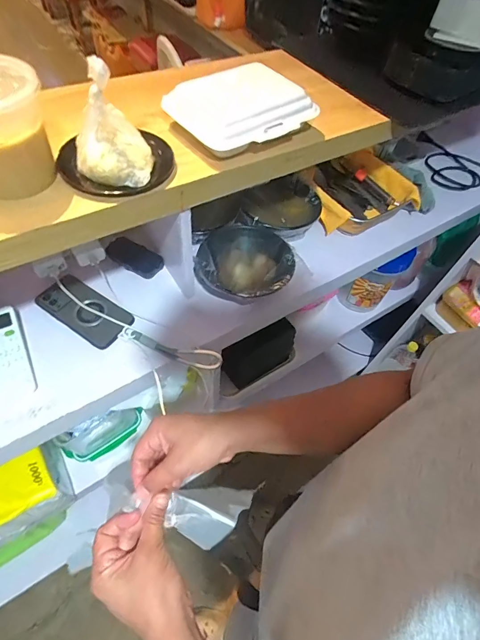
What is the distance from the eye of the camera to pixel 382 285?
988 millimetres

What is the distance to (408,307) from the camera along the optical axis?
4.125 feet

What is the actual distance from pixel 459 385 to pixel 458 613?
0.133 m

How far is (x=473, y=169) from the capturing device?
0.940 meters

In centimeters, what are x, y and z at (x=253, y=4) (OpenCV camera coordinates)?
(4.6, -107.5, 118.5)

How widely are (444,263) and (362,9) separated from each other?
780 millimetres

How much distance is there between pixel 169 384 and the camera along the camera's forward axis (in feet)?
2.432

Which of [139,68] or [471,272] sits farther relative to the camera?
[139,68]

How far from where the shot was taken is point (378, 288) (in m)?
0.999

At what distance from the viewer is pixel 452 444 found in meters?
0.211

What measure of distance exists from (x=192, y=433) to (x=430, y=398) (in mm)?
211

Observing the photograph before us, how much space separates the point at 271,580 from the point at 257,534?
0.901 m

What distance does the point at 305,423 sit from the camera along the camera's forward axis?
14.14 inches

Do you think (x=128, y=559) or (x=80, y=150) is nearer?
(x=128, y=559)

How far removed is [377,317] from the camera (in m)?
1.302

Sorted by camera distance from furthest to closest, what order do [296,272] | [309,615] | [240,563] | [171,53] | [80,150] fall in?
1. [171,53]
2. [240,563]
3. [296,272]
4. [80,150]
5. [309,615]

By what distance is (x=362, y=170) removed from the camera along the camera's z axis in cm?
80.9

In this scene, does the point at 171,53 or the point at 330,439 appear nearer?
the point at 330,439

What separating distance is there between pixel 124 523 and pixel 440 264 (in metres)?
1.166

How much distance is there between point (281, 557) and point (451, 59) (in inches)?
28.95

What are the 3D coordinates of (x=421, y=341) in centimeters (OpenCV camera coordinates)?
(65.5, 7.6, 125.2)

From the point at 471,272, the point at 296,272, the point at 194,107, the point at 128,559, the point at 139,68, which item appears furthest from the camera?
the point at 139,68

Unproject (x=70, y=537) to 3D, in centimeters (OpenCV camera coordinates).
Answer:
(-48.1, 61.6, 98.4)
